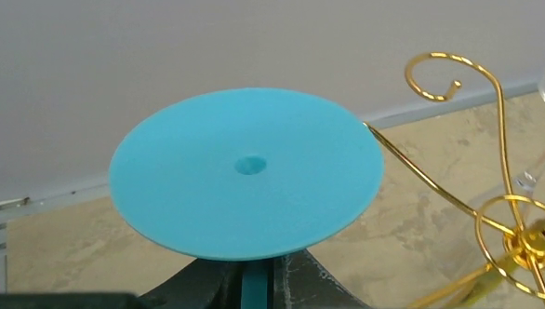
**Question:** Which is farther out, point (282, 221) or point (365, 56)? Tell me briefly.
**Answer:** Comparing how far point (282, 221) and point (365, 56) are from the camera, the farther is point (365, 56).

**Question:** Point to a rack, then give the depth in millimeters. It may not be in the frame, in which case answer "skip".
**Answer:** (530, 242), 189 millimeters

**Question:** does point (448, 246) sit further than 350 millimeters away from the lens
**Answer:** Yes.

